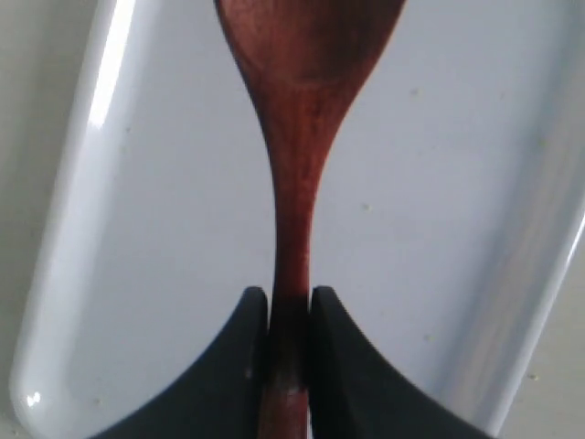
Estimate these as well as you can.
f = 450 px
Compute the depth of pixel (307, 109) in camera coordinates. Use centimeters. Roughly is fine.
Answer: 9 centimeters.
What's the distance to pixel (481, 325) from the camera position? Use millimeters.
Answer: 187 millimeters.
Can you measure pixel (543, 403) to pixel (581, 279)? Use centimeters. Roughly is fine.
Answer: 6 centimeters.
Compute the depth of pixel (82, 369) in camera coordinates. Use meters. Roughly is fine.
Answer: 0.20 meters.
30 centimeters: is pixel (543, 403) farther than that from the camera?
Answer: No.
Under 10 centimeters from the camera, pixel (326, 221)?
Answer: No.
